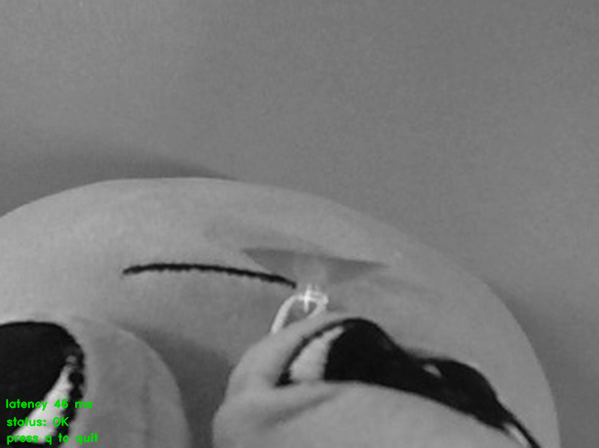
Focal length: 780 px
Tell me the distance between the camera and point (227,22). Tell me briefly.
Estimated at 256 mm.
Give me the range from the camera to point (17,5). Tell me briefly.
253 mm or so.
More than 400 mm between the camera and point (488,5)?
Nope
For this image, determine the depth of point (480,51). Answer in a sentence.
It's about 259 mm away.
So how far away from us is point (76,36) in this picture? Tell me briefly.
Around 255 mm.
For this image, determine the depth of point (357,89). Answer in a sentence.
That's 260 mm.
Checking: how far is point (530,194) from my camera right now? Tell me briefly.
266 mm.
